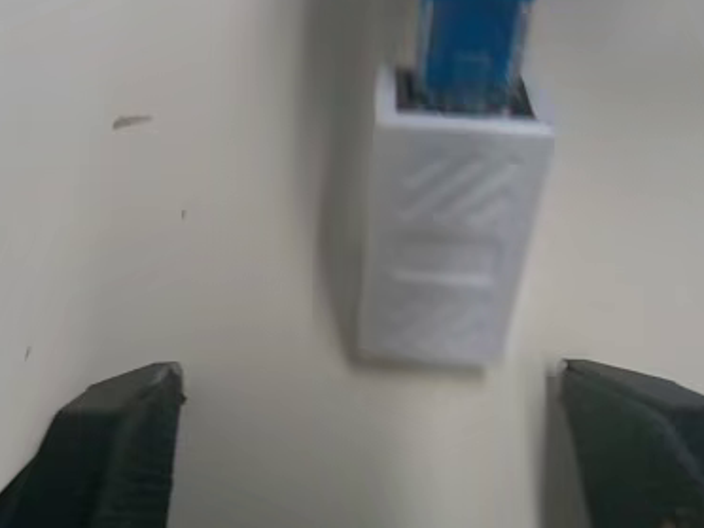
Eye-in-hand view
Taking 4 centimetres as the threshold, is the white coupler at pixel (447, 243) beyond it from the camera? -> Yes
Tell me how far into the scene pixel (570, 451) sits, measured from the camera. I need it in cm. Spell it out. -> Ten centimetres
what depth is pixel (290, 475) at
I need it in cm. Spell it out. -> Nine centimetres
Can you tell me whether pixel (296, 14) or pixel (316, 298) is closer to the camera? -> Pixel (316, 298)
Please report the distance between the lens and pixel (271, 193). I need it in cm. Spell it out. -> Twelve centimetres
